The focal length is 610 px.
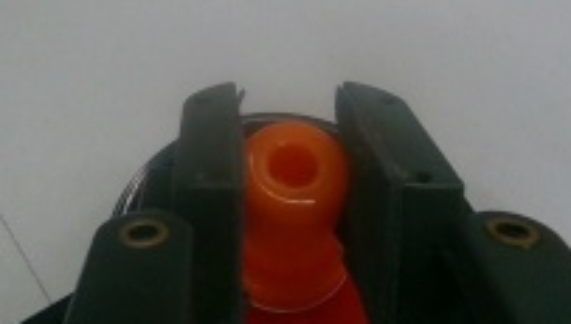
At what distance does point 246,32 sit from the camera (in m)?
0.176

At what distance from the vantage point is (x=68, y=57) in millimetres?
169

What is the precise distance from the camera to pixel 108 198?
0.144 meters

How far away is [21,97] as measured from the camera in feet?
0.525

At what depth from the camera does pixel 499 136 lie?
0.157m

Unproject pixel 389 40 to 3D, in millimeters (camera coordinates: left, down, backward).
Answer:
(-29, -35, -175)

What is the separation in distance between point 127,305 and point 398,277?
34mm

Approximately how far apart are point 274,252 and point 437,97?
86 mm

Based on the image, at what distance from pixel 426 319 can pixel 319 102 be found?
0.090 m

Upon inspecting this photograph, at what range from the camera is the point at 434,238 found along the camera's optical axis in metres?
0.076

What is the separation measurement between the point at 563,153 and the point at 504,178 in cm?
1.8

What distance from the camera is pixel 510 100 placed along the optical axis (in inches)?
6.44

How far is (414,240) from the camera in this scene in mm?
76

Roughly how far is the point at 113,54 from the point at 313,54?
0.186ft

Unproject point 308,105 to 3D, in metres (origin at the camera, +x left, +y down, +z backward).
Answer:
(-0.006, -0.015, -0.161)

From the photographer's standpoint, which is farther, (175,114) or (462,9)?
(462,9)

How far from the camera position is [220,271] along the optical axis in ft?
0.254

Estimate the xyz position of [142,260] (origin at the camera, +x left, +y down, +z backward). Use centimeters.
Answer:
(1.5, 1.0, -6.5)

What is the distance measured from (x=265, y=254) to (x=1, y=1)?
137mm
